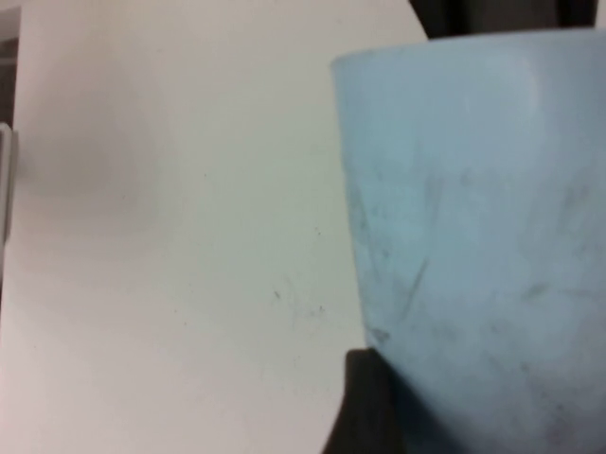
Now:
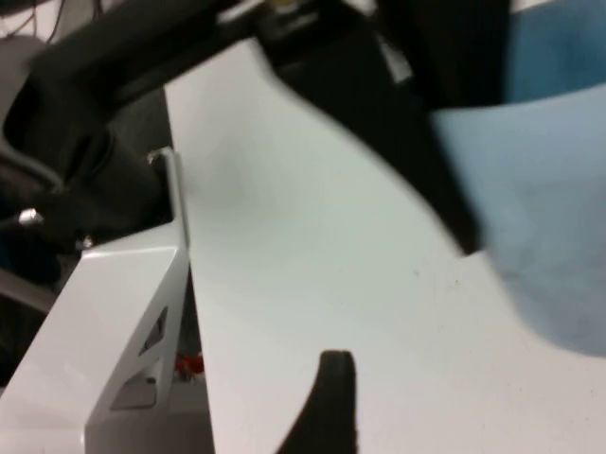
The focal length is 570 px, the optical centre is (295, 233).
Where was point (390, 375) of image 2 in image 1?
[231, 403]
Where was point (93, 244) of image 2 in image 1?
out of view
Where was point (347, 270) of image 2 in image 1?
[197, 280]
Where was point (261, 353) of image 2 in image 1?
[76, 372]
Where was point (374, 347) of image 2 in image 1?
[216, 370]
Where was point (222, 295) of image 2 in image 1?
[37, 300]
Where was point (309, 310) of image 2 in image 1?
[144, 324]
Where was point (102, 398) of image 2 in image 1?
out of view
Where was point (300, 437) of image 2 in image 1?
on the gripper
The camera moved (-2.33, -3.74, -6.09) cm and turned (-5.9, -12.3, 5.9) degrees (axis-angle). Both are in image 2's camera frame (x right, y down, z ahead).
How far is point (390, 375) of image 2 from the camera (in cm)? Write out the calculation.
In image 1: (231, 403)
Lens distortion: small
With the camera's turn undone = (231, 403) rotated by (5.9, 12.3, -5.9) degrees = (368, 340)
Parallax in y = 340 - 375 = -35 px
Pixels from centre = 340 - 233 = 107 px
Depth = (focal length · move down - pixels from centre · move ahead) / parallax = (570 · (-3.74) - 107 · (-6.09)) / (-35) = (-2131.8 - (-651.63)) / (-35) = -1480.17 / (-35) = 42.3 cm
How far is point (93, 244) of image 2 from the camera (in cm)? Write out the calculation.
In image 1: out of view, so can't triangulate
Estimated depth ≈ 56.8 cm
